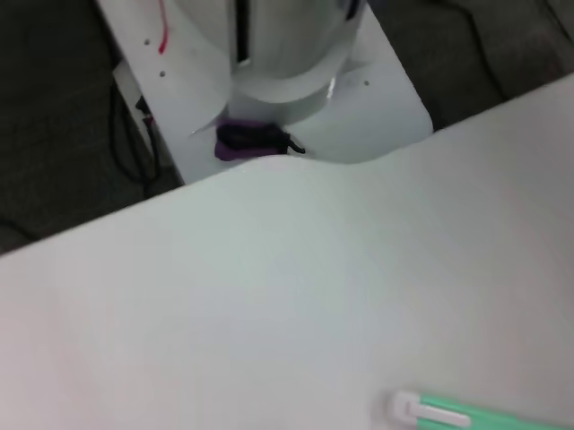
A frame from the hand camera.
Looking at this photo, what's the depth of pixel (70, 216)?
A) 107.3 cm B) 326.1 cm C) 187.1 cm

A)

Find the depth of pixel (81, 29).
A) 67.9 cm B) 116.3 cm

B)

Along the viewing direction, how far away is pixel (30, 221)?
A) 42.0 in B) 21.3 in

A)

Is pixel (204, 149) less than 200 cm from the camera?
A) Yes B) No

A)

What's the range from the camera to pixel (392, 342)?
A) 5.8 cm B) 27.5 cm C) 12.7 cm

B)

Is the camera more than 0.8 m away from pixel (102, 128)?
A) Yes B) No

A)

